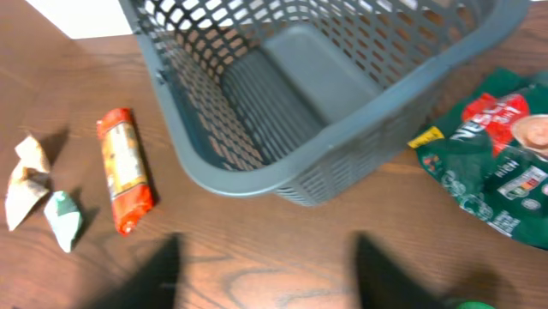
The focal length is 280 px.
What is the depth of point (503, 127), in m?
0.348
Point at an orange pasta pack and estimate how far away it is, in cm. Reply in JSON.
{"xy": [132, 202], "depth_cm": 52.9}
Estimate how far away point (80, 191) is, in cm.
63.4
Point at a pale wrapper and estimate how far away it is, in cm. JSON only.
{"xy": [62, 213], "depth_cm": 57.1}
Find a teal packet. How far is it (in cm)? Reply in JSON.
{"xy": [482, 146], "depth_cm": 35.0}
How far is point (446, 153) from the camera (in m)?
0.369
